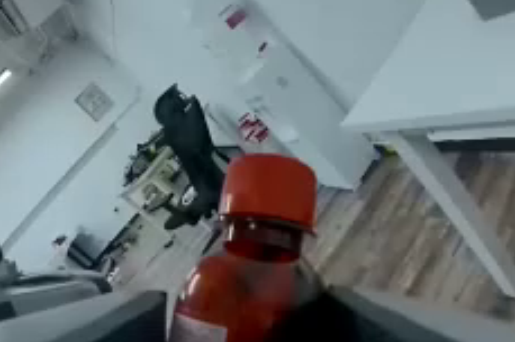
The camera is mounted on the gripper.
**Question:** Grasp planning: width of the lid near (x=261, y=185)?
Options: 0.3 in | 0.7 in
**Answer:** 0.7 in

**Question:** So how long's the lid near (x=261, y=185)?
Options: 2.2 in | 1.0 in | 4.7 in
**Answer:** 1.0 in

